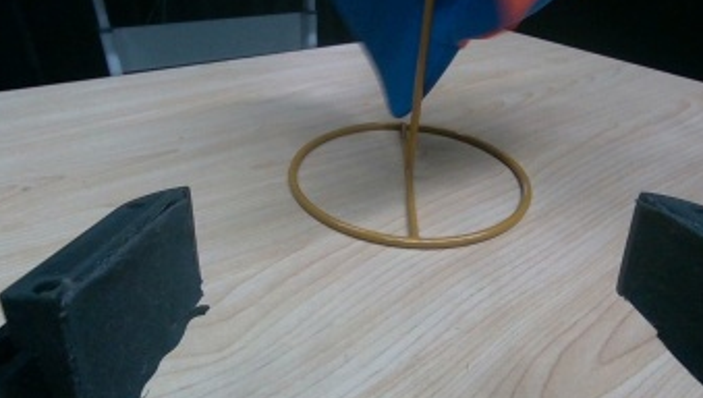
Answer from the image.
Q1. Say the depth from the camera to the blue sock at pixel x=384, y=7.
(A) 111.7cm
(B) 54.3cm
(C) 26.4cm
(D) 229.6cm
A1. C

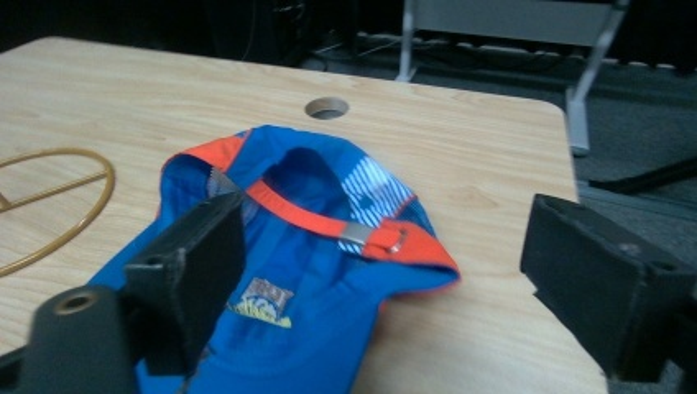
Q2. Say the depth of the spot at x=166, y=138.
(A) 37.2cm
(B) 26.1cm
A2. A

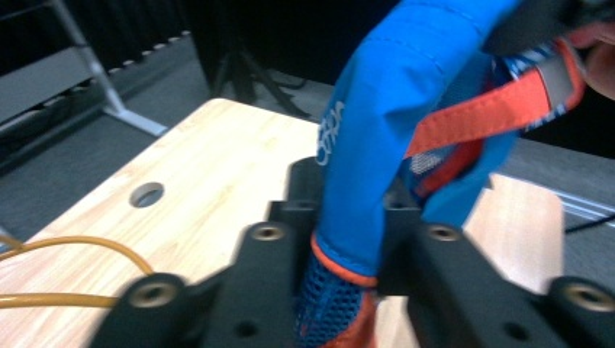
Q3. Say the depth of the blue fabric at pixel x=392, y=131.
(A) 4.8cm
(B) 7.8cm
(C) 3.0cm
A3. B

